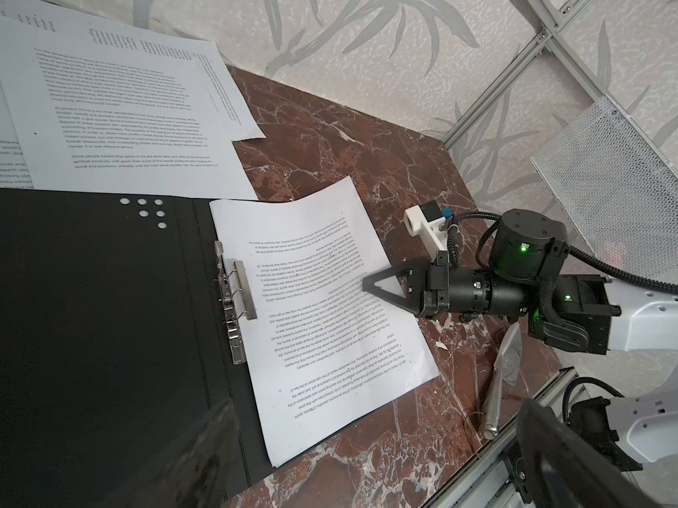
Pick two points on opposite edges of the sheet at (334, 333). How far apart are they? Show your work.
Physical size: about 30.9 cm
Endpoints: (303, 198), (354, 419)
Size in the image = sqrt((354 - 303)^2 + (419 - 198)^2) = 227 px
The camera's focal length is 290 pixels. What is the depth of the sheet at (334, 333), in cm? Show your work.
Distance from the camera = focal length * physical size / size in the image = 290 * 30.9 / 227 = 39.5 cm
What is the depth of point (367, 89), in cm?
71.0
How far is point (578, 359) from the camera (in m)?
0.728
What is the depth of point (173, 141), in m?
0.378
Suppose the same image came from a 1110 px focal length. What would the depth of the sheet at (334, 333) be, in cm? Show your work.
Distance from the camera = focal length * physical size / size in the image = 1110 * 30.9 / 227 = 151.1 cm
